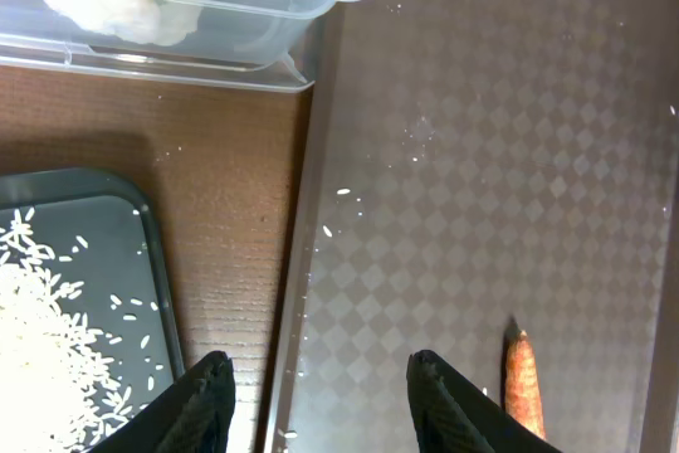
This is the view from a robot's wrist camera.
In the end effector's frame, what displacement reaches the carrot at (522, 391)? Say it as you would aloud.
=> Twelve centimetres to the right, then twelve centimetres down, then eleven centimetres forward
